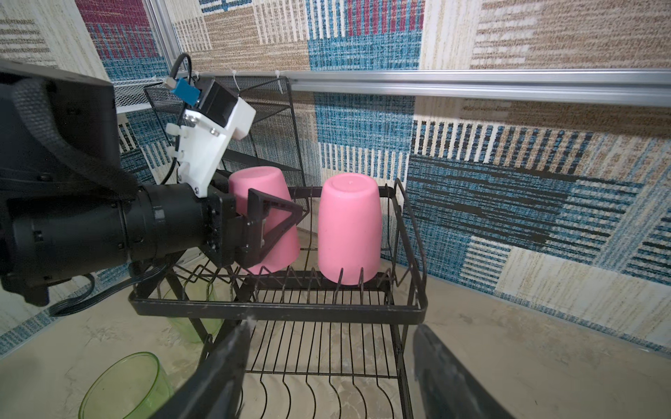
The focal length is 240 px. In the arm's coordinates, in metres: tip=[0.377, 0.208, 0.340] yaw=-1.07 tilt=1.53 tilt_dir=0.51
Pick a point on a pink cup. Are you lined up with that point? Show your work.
Pink cup: at (350, 211)
Where the gripper would land if it went straight down: below the image
Error right in the image: about 0.015 m
Error up in the image: about 0.146 m
Image right, in the arm's axes = (cos(yaw), sin(yaw)) = (cos(-1.07), sin(-1.07)) = (0.480, -0.877)
Image up, in the arm's axes = (-sin(yaw), cos(yaw)) = (0.877, 0.480)
Move = error right * image right + error up * image up = 0.015 * (0.480, -0.877) + 0.146 * (0.877, 0.480) = (0.135, 0.057) m
New position = tip + move = (0.377, 0.208) + (0.135, 0.057) = (0.512, 0.265) m
Length of the move = sqrt(0.135^2 + 0.057^2) = 0.147 m
Lined up (within 0.02 m)? 0.147 >= 0.02, so no
